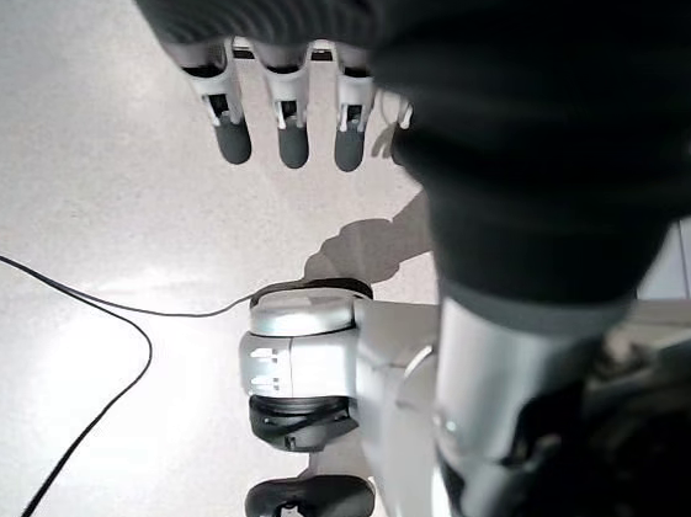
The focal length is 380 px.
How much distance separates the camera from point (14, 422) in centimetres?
49.6

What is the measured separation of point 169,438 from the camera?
1.766 ft

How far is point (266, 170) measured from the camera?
65.1 centimetres

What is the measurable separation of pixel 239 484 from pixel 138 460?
15.2 cm

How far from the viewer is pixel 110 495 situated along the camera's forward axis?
1.661ft

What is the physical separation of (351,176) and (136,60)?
39.8cm

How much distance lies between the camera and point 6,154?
0.571 m

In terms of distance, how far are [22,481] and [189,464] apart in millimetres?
221

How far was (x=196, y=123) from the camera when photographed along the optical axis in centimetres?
63.9

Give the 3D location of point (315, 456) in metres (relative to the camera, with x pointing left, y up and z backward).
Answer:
(0.047, -0.316, -0.584)

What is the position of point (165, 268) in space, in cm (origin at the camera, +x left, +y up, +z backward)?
(28.4, -1.6, -58.6)

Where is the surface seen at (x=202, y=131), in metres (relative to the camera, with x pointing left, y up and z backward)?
(0.237, 0.210, -0.640)

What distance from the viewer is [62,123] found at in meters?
0.596

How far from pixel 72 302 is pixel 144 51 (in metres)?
0.423

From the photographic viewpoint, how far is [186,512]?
0.525 m

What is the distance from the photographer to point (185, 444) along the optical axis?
1.777ft

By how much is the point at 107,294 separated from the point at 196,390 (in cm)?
19.9

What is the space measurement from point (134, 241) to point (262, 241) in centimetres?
19.7
